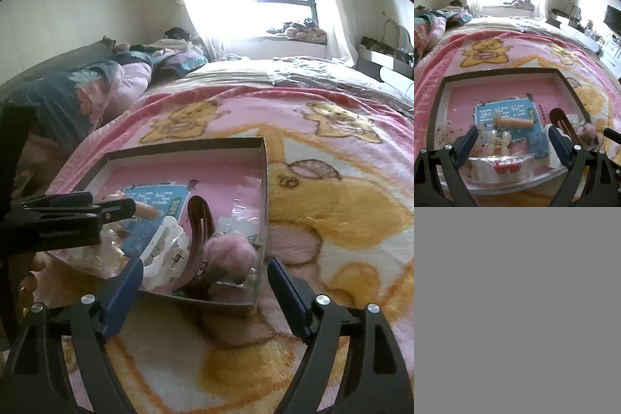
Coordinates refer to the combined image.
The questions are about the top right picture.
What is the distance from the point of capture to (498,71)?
218mm

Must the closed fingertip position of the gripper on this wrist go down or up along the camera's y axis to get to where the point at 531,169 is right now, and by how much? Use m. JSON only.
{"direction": "down", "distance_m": 0.063}

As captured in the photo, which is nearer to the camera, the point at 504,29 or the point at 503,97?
the point at 503,97

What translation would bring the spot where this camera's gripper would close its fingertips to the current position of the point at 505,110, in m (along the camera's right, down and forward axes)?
(-0.016, -0.017, 0.059)

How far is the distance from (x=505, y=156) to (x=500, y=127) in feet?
0.206

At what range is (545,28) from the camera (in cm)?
78.3

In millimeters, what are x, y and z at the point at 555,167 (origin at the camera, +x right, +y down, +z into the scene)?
(60, 99, 119)

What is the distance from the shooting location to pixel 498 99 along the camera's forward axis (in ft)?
0.674

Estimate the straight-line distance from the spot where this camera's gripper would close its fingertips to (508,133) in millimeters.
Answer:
22

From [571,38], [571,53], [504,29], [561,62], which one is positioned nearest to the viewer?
[561,62]

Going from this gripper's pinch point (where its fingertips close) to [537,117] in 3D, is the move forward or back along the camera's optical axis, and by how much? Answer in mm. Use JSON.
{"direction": "forward", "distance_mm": 60}

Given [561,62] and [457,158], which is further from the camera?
[561,62]

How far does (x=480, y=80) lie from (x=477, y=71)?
0.071 feet

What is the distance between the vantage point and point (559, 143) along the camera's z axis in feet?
0.269

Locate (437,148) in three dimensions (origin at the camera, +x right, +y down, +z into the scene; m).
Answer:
(-0.137, 0.078, 0.113)

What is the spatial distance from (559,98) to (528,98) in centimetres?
8.3

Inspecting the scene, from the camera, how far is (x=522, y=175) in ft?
0.357

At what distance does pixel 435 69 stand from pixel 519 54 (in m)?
0.316

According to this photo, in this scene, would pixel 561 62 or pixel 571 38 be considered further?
pixel 571 38

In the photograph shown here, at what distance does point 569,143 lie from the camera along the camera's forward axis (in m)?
0.075

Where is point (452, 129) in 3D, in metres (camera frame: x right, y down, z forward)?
(-0.094, 0.040, 0.119)

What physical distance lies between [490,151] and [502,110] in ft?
0.284

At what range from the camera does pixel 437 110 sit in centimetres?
14.5

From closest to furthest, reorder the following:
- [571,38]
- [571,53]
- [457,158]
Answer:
[457,158], [571,53], [571,38]

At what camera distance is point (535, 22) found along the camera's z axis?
100.2cm

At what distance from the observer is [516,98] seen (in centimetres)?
21.3

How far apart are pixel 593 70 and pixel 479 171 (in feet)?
2.049
